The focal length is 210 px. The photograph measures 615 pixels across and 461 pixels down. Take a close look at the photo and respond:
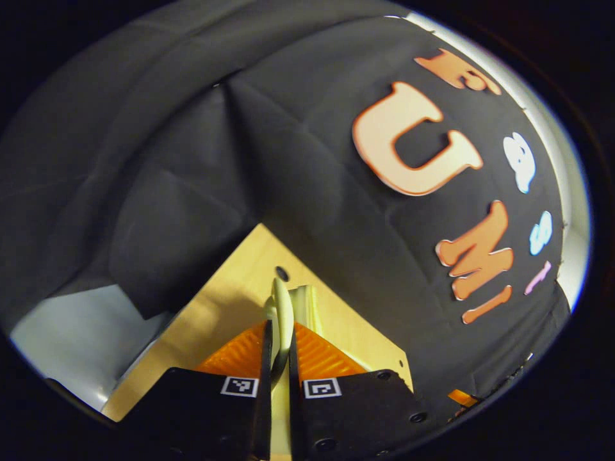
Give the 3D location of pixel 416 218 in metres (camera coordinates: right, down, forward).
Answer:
(0.332, -0.042, 0.559)

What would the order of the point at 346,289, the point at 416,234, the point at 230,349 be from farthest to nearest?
1. the point at 346,289
2. the point at 416,234
3. the point at 230,349

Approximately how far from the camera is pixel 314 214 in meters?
0.617

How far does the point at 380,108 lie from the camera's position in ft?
1.413

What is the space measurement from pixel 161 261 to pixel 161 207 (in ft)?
0.794

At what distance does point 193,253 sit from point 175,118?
528mm

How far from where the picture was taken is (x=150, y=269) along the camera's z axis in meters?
0.610

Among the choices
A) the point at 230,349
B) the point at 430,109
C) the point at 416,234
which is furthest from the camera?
the point at 416,234

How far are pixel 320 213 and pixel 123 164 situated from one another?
606 mm

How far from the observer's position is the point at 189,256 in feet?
2.152

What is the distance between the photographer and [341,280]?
2.372 feet

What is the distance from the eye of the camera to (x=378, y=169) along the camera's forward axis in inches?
20.24

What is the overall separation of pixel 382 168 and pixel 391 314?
0.670m

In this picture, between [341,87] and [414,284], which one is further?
[414,284]

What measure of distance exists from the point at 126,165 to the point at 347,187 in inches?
25.17

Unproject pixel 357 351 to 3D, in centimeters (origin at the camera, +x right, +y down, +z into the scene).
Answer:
(19.1, 47.3, 58.8)

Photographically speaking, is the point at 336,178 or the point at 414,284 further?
the point at 414,284

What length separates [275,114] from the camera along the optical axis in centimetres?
47.3

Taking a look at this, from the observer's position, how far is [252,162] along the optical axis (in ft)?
1.828

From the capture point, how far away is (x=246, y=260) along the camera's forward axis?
501mm

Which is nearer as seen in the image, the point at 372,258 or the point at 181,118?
the point at 181,118

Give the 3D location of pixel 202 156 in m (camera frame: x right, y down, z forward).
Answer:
(-0.307, -0.256, 0.518)

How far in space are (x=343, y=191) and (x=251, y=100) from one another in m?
0.397
